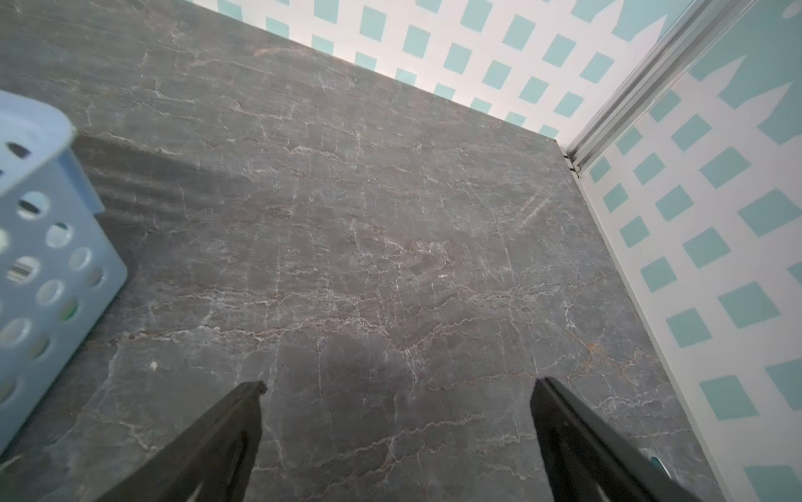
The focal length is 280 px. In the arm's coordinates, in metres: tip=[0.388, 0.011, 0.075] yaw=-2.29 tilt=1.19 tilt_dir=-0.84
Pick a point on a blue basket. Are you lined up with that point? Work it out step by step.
Blue basket: pixel (62, 270)
Where the gripper would land if lowered straight down: (359, 436)
Gap right in the picture ≈ -0.125 m
Gap up in the picture ≈ 0.037 m
Picture right, in the arm's axes = (cos(yaw), sin(yaw)) = (cos(-2.29), sin(-2.29)) = (-0.659, -0.752)
Picture up, in the arm's axes = (-sin(yaw), cos(yaw)) = (0.752, -0.659)
Move = gap right × picture right + gap up × picture up = -0.125 × (-0.659, -0.752) + 0.037 × (0.752, -0.659) = (0.110, 0.070) m
New position = tip + move = (0.388, 0.011) + (0.110, 0.070) = (0.498, 0.081) m
Length of the move = √(0.110² + 0.070²) = 0.130 m
Lined up (within 0.02 m)? 0.130 ≥ 0.02, so no
